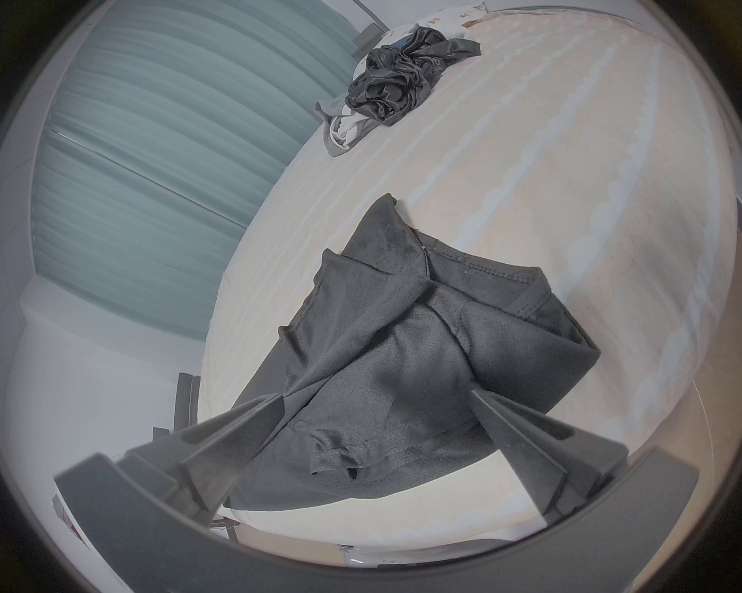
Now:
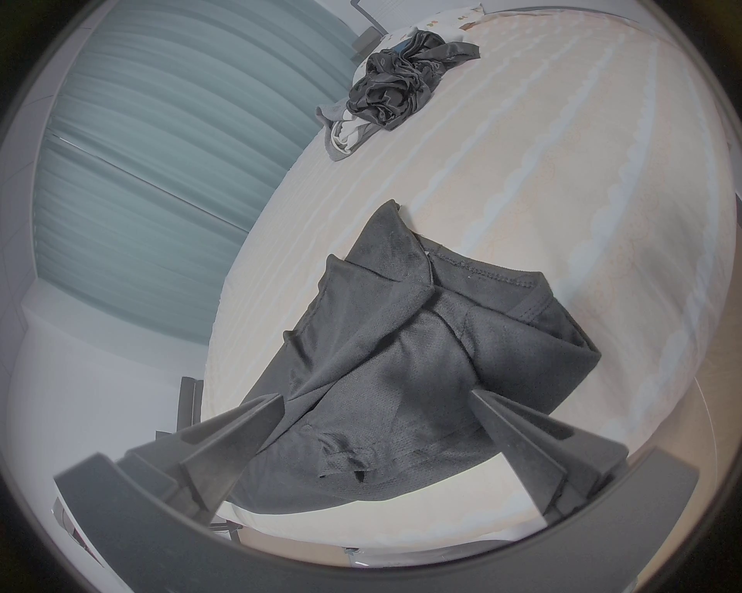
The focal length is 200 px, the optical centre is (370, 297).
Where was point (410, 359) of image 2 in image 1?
[405, 354]
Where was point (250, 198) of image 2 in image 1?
[249, 194]
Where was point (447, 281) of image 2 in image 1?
[444, 276]
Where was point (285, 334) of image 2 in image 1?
[280, 329]
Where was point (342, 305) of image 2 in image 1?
[338, 300]
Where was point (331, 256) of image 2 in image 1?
[326, 250]
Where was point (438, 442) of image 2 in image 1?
[432, 440]
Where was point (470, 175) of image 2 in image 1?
[469, 170]
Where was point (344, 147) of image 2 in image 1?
[343, 142]
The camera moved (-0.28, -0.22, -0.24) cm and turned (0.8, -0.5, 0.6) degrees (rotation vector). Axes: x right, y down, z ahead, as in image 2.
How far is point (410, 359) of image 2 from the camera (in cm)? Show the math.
Match in image 1: (405, 354)
Lens distortion: small
Without the rotation = (405, 354) rotated by (-0.8, 0.5, -0.6) degrees = (408, 357)
Shift in x = 408 − 410 = -2 px, too small to triangulate
Estimated depth ≈ 12.8 cm
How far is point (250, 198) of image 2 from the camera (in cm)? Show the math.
Match in image 1: (249, 194)
Lens distortion: too large to triangulate
Estimated depth ≈ 130.0 cm
